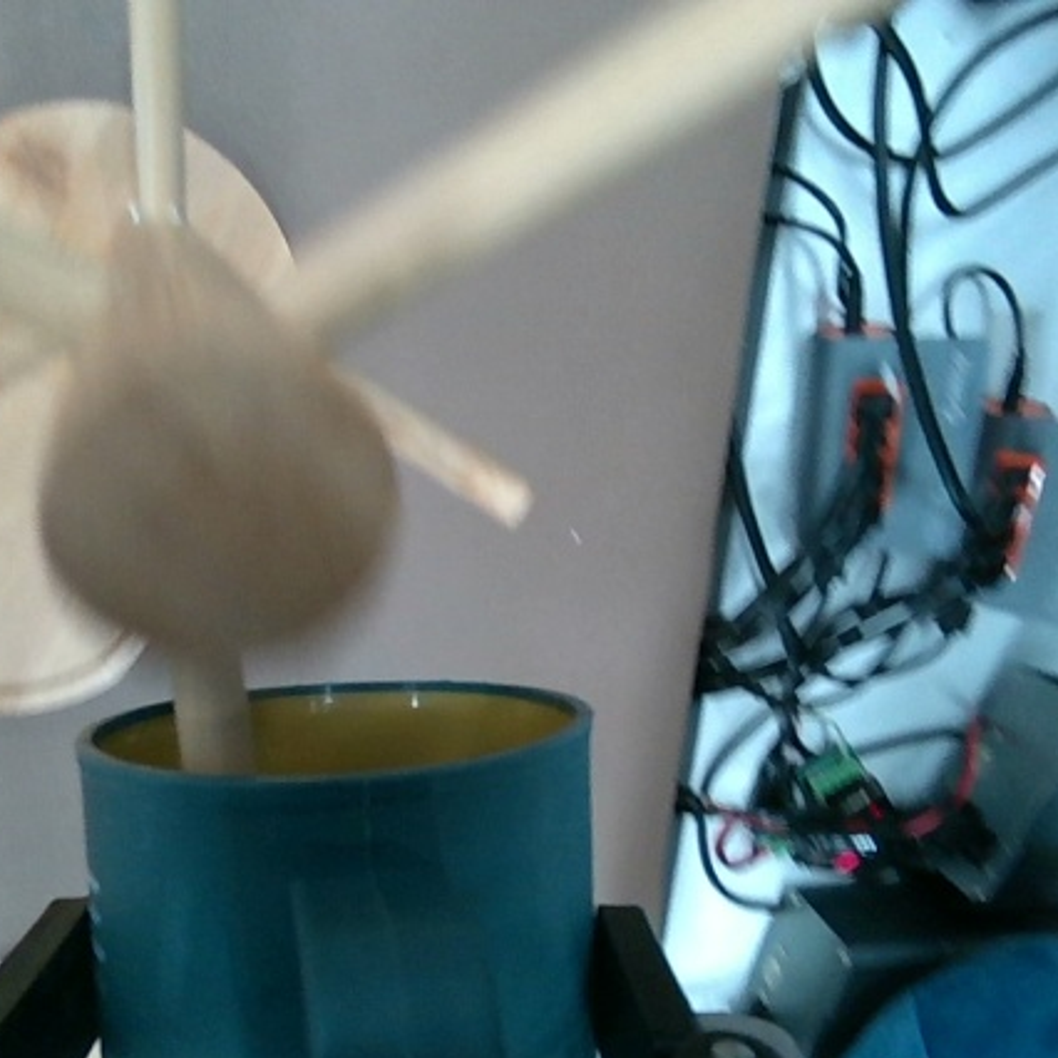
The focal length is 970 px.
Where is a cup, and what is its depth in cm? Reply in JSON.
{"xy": [341, 932], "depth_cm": 10.6}
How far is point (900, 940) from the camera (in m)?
0.51
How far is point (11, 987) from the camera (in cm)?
12.5
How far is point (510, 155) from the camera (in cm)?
9.0
